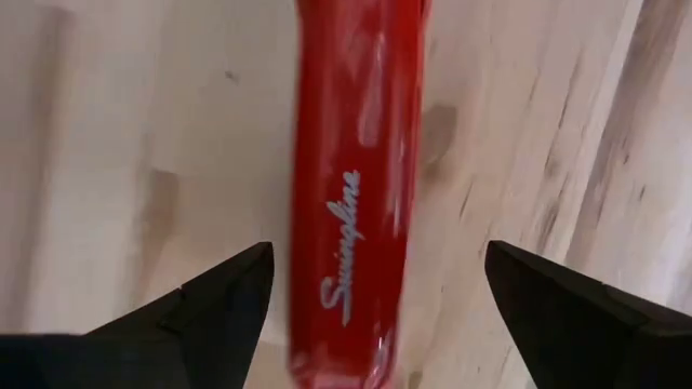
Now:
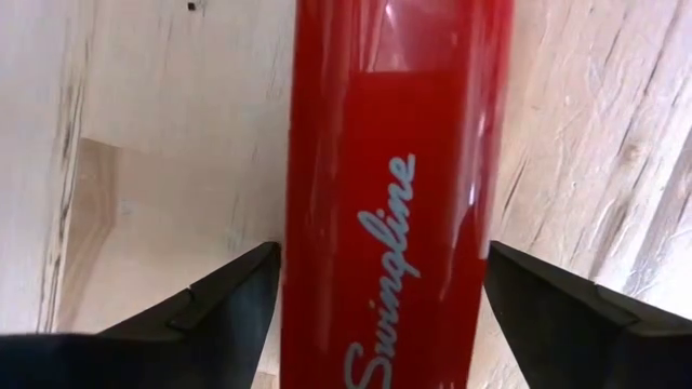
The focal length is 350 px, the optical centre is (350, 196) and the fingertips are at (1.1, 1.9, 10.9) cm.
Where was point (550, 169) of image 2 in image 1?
[493, 184]
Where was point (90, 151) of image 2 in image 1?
[156, 179]
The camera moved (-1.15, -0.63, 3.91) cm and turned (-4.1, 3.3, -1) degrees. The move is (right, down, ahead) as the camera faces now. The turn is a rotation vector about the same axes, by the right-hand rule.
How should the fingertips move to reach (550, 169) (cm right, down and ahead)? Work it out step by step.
Same point in image 1: (493, 184)
Lens distortion: small
Corrected for the turn = (493, 184) rotated by (4.1, -3.3, 1) degrees = (471, 162)
Parallax in x = 471 - 550 = -79 px
Pixels from centre = 471 - 350 = 121 px
Depth = (focal length * move right - pixels from centre * move ahead) / parallax = (350 * (-1.15) - 121 * 3.91) / (-79) = (-402.5 - 473.11) / (-79) = -875.61 / (-79) = 11.1 cm
Right of the camera = (x - centre x) * depth / focal length = (550 - 350) * 11.1 / 350 = 6.3 cm
Down from the camera = (y - centre y) * depth / focal length = (169 - 196) * 11.1 / 350 = -0.9 cm
From the fingertips = (right, down, depth) - fingertips = (6.3, -0.9, 11.1) - (1.1, 1.9, 10.9) = (5.2, -2.8, 0.2) cm
Between the fingers? no
